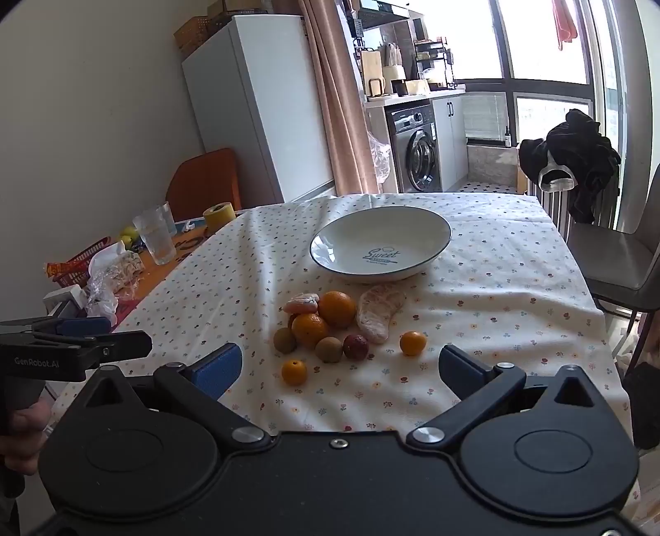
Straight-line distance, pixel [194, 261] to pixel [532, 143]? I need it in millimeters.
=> Looks like 1286 mm.
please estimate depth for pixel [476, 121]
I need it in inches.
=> About 95 in.
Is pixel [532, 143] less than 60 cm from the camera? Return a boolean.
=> false
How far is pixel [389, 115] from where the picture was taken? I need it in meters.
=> Close to 1.60 m.
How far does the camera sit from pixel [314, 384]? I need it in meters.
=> That's 0.28 m.
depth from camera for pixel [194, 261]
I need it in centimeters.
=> It's roughly 57 cm from the lens.
